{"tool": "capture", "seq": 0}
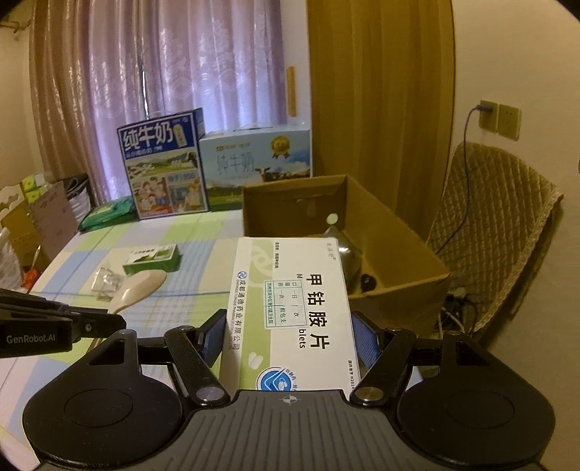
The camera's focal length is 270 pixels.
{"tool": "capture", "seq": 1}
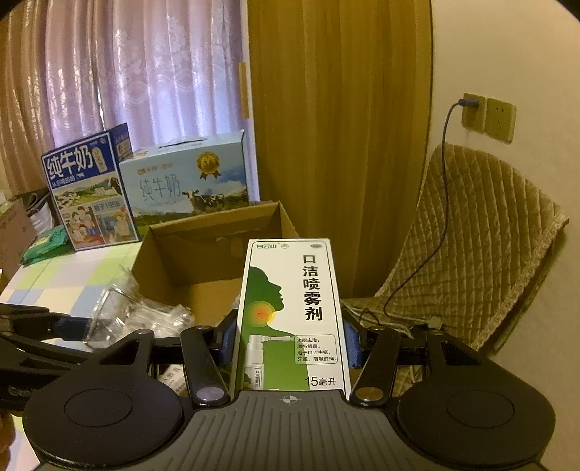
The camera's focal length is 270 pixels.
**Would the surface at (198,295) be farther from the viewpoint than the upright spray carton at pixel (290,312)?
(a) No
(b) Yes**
b

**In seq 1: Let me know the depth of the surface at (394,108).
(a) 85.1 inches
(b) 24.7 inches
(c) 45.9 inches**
b

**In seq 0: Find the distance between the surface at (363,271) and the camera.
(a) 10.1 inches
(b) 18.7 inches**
b

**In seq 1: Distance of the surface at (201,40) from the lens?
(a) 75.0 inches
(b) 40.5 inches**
b

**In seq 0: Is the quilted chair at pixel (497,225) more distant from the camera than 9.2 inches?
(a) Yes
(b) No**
a

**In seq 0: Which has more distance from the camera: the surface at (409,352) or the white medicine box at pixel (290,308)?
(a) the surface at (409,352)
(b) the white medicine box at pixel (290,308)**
b

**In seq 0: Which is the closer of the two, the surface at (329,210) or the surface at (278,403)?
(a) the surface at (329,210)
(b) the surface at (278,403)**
b

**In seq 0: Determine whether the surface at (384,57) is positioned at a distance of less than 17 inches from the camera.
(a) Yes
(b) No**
b

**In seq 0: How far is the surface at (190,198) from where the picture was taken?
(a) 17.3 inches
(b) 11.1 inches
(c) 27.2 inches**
c

